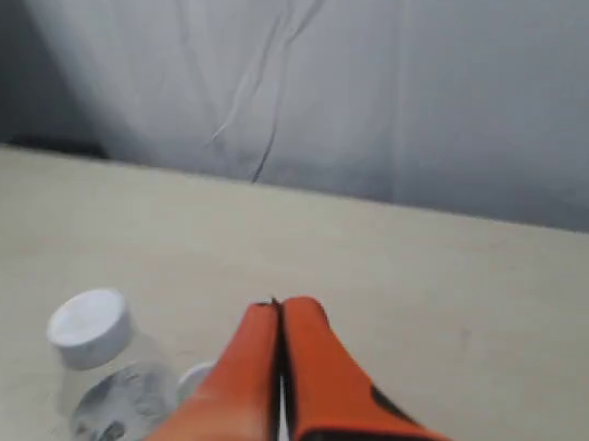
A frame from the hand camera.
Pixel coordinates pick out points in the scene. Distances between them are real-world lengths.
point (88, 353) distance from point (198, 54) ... 58 cm.
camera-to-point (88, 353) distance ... 28 cm.
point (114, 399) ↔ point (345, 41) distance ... 50 cm.
